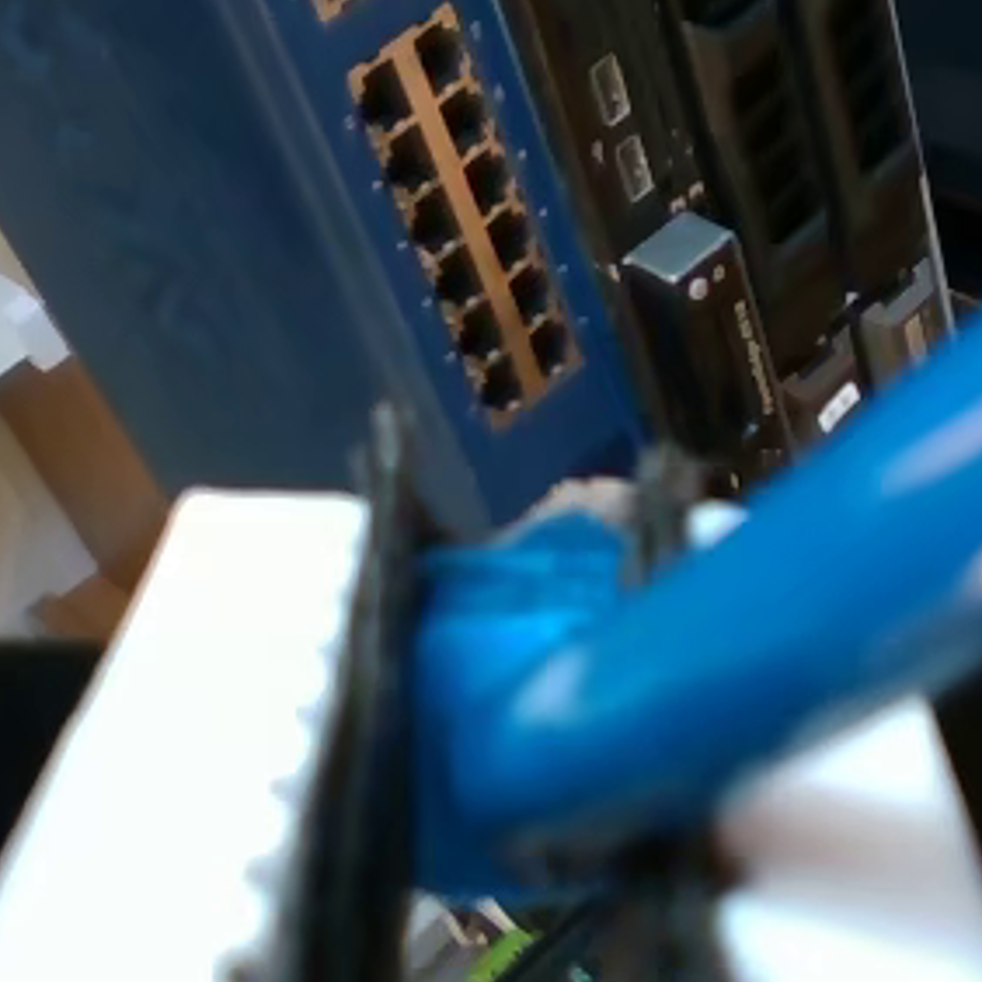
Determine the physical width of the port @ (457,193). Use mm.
23 millimeters, roughly.
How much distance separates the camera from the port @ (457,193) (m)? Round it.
Around 0.41 meters.
